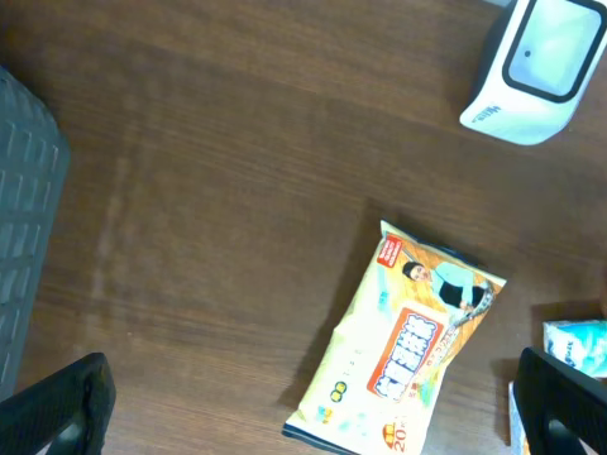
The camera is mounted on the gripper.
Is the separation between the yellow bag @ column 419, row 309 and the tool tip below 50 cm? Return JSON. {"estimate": true}
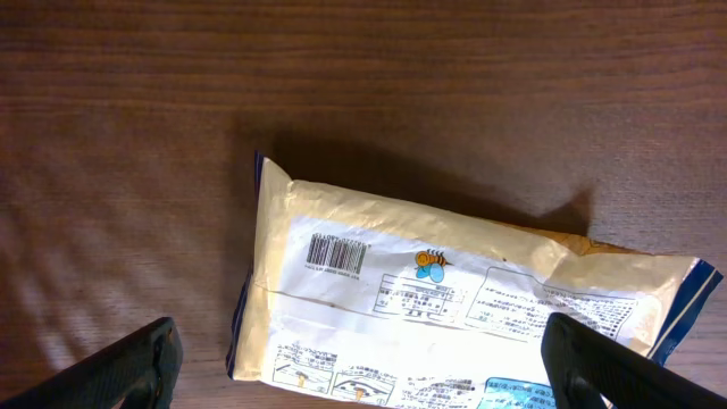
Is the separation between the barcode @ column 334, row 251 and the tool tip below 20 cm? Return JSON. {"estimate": true}
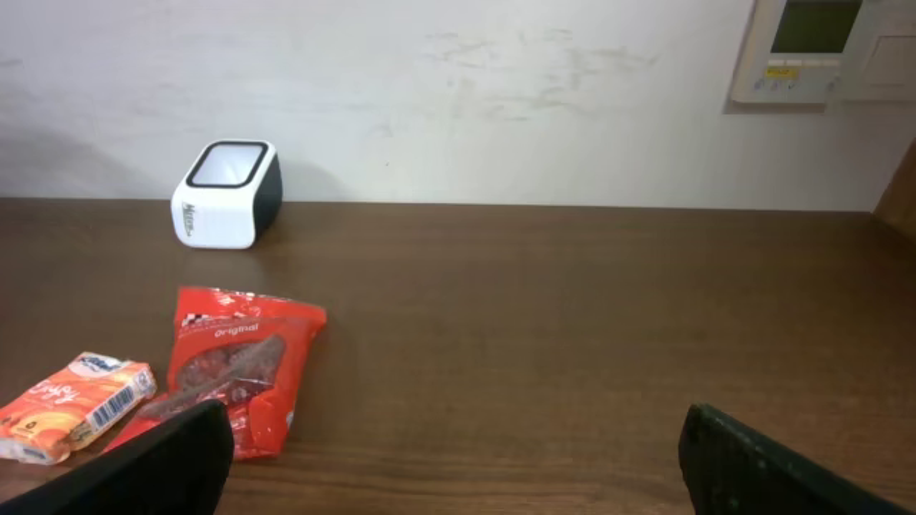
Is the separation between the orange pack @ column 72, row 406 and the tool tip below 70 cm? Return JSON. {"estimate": true}
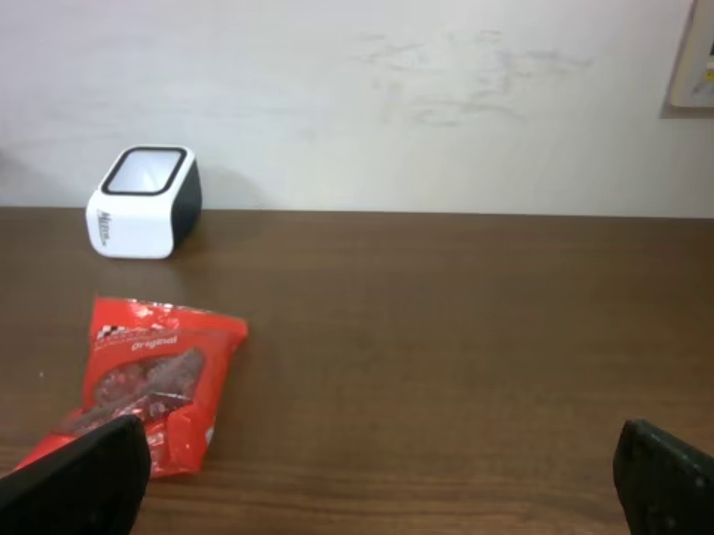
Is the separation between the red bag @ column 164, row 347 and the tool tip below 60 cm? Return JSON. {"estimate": true}
